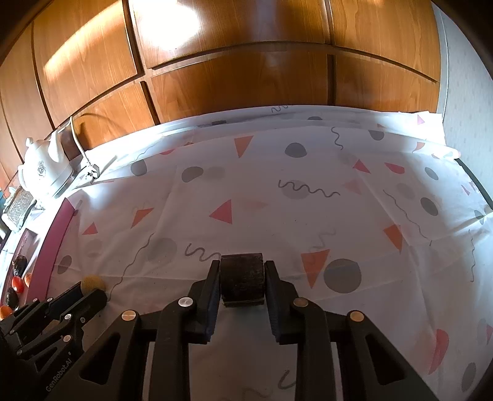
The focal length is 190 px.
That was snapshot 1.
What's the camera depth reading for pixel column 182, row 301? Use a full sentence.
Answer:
Looking through the camera, pixel column 182, row 301 is about 7.7 centimeters away.
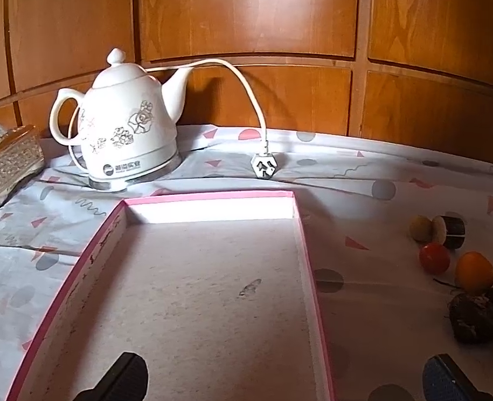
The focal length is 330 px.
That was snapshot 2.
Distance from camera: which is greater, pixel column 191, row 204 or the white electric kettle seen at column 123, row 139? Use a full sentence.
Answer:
Of pixel column 191, row 204 and the white electric kettle seen at column 123, row 139, the one with the larger depth is the white electric kettle seen at column 123, row 139.
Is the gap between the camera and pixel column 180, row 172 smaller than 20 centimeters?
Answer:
No.
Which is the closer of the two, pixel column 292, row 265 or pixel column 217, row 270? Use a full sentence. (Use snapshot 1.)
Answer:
Between pixel column 292, row 265 and pixel column 217, row 270, the one more in the foreground is pixel column 217, row 270.
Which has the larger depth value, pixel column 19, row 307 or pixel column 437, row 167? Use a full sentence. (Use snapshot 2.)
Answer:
When pixel column 19, row 307 and pixel column 437, row 167 are compared by camera distance, the farther is pixel column 437, row 167.
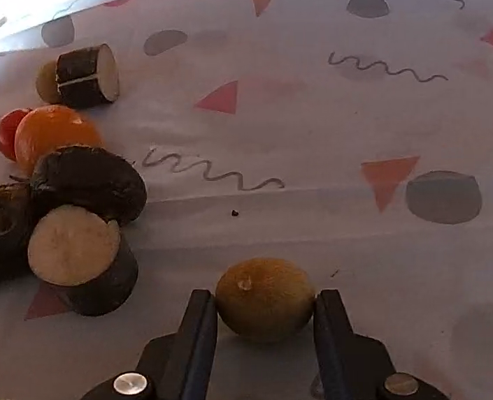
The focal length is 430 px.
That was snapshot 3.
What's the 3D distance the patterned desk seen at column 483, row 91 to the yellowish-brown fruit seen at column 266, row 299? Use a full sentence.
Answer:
As the crow flies, the patterned desk seen at column 483, row 91 to the yellowish-brown fruit seen at column 266, row 299 is 16.9 centimeters.
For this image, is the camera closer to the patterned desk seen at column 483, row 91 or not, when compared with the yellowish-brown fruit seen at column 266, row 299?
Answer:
No.
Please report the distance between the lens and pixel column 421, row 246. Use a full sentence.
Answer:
As far as I can tell, pixel column 421, row 246 is 14.1 centimeters from the camera.
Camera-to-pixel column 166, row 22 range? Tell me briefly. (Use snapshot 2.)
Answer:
Pixel column 166, row 22 is at a depth of 51.2 centimeters.
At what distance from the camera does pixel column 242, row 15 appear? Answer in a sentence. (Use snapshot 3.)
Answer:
The distance from the camera to pixel column 242, row 15 comes out to 27.6 centimeters.
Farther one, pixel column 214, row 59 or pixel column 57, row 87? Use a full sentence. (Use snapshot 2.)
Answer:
Comparing pixel column 214, row 59 with pixel column 57, row 87, the object at greater depth is pixel column 57, row 87.
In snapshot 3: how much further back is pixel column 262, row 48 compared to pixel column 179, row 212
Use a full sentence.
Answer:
Along the depth axis, pixel column 262, row 48 lies beyond pixel column 179, row 212 by 8.1 centimeters.
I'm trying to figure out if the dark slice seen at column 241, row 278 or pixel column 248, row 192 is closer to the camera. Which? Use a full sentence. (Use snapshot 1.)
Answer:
Of the dark slice seen at column 241, row 278 and pixel column 248, row 192, the lower depth value goes to the dark slice seen at column 241, row 278.
